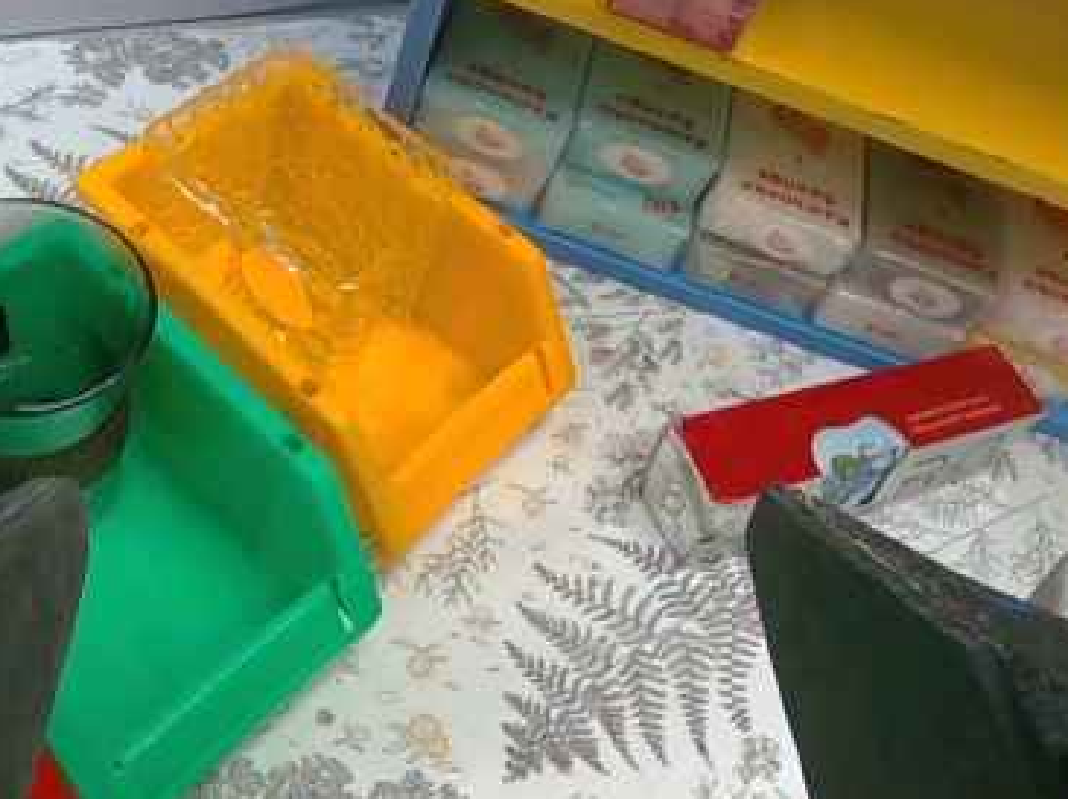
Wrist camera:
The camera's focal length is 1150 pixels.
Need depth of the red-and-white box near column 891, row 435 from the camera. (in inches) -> 19.3in
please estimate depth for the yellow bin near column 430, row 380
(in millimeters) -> 503mm
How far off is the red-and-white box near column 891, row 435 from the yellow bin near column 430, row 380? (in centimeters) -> 20.0cm
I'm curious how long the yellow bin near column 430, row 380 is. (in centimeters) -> 18.0cm
